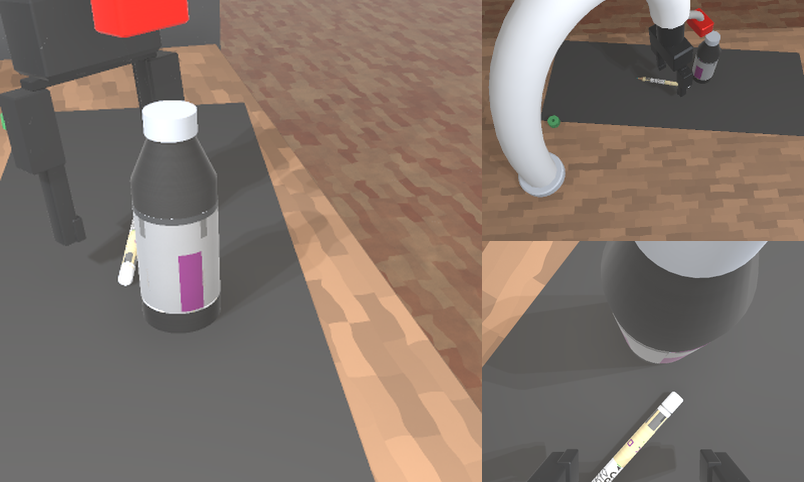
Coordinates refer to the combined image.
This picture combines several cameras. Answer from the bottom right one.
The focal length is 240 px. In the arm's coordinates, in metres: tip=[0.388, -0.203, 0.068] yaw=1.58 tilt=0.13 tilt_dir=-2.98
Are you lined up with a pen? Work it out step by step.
Pen: pixel (639, 438)
Going straight down, the gripper lands at: (640, 450)
Error right in the picture ≈ -0.001 m
Error up in the picture ≈ 0.010 m
Picture right, in the arm's axes = (cos(yaw), sin(yaw)) = (cos(1.58), sin(1.58)) = (-0.009, 1.000)
Picture up, in the arm's axes = (-sin(yaw), cos(yaw)) = (-1.000, -0.009)
Move = error right · picture right + error up · picture up = -0.001 · (-0.009, 1.000) + 0.010 · (-1.000, -0.009) = (-0.010, -0.001) m
Goal = tip + move = (0.388, -0.203) + (-0.010, -0.001) = (0.378, -0.204) m
Length of the move = √((-0.010)² + (-0.001)²) = 0.010 m
Lined up (within 0.02 m)? 0.010 < 0.02, so yes
